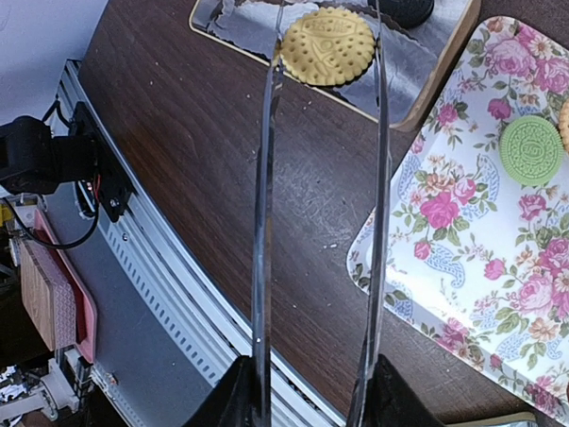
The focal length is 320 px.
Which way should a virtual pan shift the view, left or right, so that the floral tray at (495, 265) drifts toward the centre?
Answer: right
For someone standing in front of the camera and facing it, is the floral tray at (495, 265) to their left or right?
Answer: left
